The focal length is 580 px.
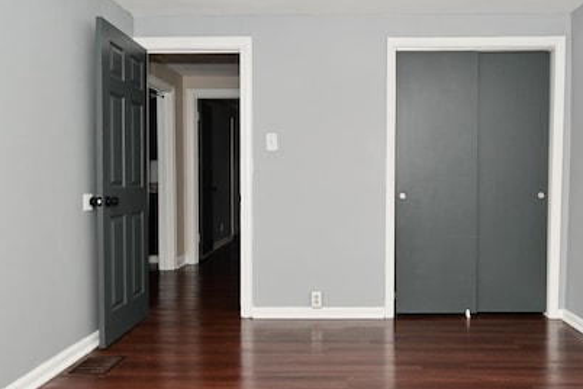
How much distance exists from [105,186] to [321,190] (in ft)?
4.99

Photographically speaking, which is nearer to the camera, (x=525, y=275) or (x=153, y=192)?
(x=525, y=275)

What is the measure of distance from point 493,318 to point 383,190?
1.28 meters

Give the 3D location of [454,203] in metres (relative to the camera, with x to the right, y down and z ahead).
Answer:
(1.24, 0.07, 4.30)

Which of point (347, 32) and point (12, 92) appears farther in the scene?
point (347, 32)

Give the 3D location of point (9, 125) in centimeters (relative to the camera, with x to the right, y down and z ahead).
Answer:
(-132, -32, 285)

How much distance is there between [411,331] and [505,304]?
92cm

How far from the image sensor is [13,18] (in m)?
2.91

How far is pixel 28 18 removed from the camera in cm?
303

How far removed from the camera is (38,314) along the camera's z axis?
309 cm

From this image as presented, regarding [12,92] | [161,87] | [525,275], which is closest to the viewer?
[12,92]

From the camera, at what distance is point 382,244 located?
14.0ft

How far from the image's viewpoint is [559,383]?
2861 millimetres

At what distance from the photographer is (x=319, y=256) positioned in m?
4.31

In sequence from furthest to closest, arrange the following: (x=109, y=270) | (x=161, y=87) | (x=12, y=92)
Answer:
(x=161, y=87) > (x=109, y=270) > (x=12, y=92)

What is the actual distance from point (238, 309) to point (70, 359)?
151 cm

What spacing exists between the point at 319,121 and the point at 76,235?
1836mm

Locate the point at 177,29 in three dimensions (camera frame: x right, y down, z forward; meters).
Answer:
(-0.83, -1.22, 4.38)

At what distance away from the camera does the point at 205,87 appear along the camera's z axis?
22.9ft

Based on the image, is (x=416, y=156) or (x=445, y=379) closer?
(x=445, y=379)

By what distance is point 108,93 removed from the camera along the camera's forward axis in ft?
11.8

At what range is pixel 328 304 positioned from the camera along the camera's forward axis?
14.1 feet

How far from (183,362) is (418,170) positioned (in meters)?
2.16
